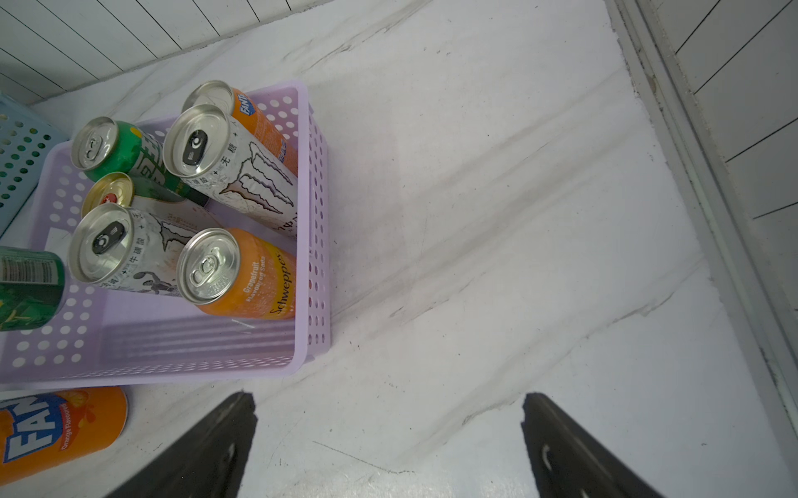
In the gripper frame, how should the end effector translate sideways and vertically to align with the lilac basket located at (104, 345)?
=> 14.0in left, 6.6in down
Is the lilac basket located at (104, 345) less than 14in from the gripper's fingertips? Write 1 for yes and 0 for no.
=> 0
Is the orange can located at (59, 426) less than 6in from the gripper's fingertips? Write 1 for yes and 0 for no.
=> 0
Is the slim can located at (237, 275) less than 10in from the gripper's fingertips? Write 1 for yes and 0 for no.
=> 1
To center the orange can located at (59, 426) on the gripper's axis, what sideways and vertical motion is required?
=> 12.0in left, 6.5in down
